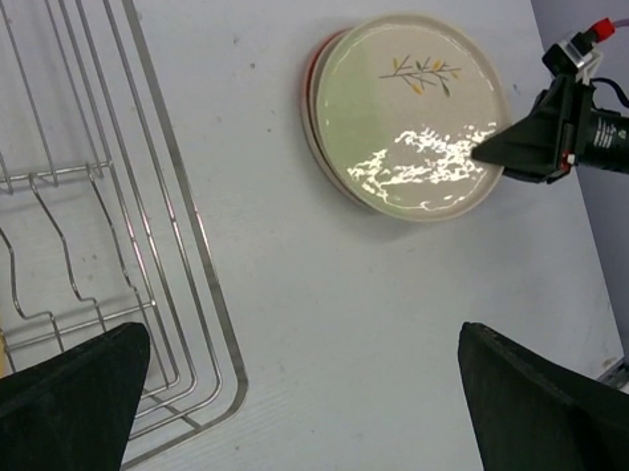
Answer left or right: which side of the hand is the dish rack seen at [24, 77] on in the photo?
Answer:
left
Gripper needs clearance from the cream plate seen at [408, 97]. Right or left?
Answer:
left
